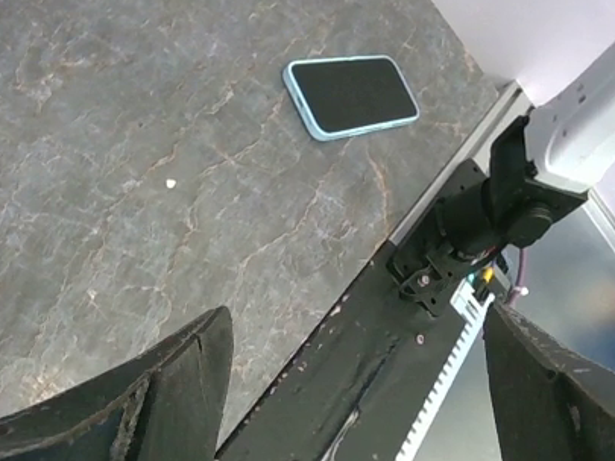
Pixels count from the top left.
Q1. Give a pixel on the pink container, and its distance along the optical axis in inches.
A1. I can't answer that: there isn't a pink container in the photo.

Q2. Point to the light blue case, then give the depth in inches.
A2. (353, 94), 22.1 inches

